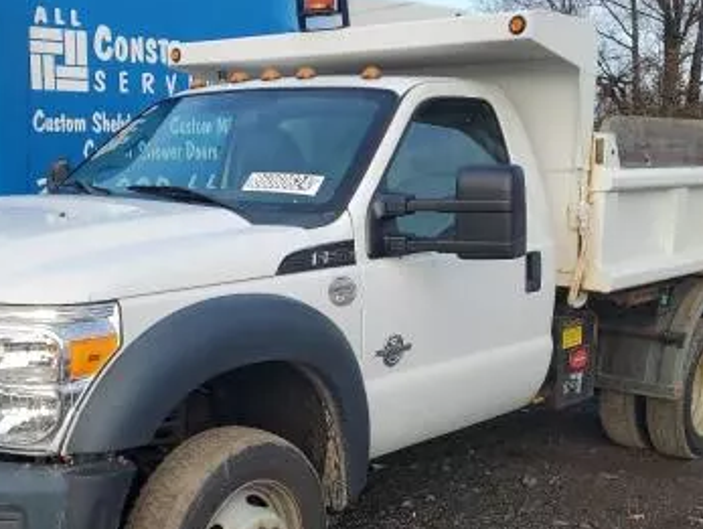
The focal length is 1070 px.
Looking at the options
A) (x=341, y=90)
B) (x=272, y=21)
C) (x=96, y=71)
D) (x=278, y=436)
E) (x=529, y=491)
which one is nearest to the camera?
(x=278, y=436)

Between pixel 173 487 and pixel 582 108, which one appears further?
pixel 582 108

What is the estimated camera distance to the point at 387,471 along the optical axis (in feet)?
18.8

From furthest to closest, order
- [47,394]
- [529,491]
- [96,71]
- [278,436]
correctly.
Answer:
1. [96,71]
2. [529,491]
3. [278,436]
4. [47,394]

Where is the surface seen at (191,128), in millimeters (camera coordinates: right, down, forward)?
(-708, -596, 4750)

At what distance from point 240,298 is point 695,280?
12.1ft

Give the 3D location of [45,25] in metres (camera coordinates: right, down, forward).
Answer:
(-1.87, -1.46, 6.59)

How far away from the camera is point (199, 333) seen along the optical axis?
10.7ft

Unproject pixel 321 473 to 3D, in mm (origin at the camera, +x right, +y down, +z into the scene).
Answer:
(-112, 774, 3930)

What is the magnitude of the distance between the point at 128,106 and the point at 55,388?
14.9 ft

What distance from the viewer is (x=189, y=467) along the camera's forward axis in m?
3.28

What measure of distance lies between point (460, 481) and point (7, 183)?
322 cm

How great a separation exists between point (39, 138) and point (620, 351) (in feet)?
12.1

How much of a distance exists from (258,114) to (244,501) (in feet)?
5.85

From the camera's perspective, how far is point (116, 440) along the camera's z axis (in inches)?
118

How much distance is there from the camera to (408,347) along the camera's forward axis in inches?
166

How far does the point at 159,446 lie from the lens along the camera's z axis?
3.66 m

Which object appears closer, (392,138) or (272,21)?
(392,138)

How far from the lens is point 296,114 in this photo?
4.49 m

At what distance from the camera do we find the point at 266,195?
412 centimetres

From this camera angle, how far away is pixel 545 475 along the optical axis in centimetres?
576

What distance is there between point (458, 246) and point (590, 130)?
4.84ft

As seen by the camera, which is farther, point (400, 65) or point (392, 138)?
point (400, 65)
